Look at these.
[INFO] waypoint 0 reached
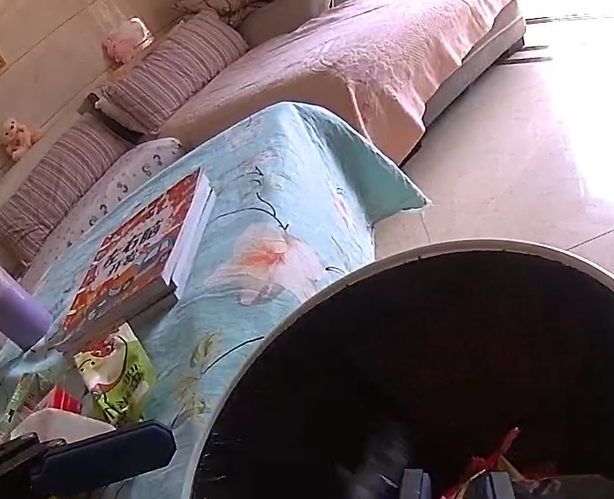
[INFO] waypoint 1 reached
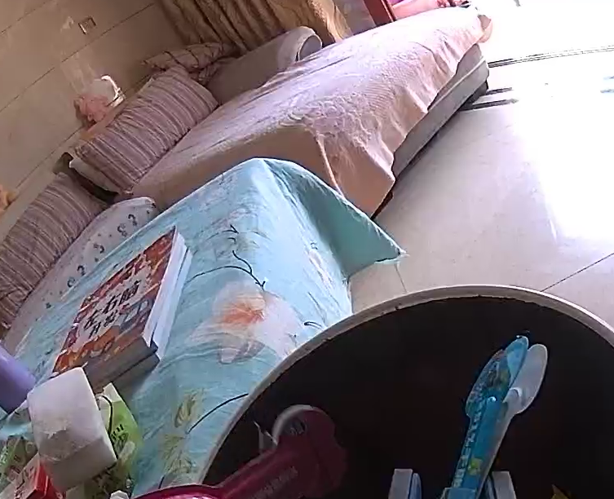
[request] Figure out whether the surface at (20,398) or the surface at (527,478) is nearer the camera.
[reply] the surface at (527,478)
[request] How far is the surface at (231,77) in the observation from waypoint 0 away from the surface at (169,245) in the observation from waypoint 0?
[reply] Around 173.2 centimetres.
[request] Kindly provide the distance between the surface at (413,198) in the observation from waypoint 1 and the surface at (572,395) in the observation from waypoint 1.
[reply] approx 127.5 centimetres
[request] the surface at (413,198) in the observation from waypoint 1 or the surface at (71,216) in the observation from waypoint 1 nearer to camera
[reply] The surface at (413,198) in the observation from waypoint 1 is nearer the lens.
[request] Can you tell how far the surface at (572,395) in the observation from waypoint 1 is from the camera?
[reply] I'd say 17.3 centimetres.
